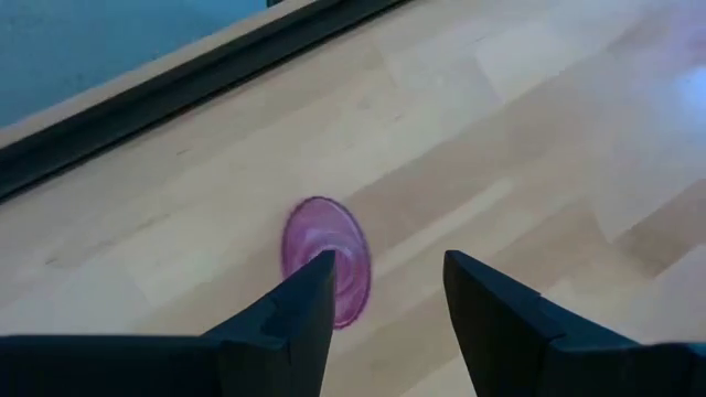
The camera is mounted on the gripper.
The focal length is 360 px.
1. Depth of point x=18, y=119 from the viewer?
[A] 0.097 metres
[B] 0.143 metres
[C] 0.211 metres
C
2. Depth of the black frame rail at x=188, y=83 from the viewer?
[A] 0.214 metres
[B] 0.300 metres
A
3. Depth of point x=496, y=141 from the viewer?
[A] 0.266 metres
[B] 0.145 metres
A
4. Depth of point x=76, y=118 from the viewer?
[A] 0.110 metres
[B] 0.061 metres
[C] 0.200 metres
C
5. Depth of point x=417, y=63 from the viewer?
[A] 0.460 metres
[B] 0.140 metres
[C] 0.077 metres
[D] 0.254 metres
D
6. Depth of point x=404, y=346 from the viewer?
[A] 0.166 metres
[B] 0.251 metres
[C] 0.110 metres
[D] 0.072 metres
B
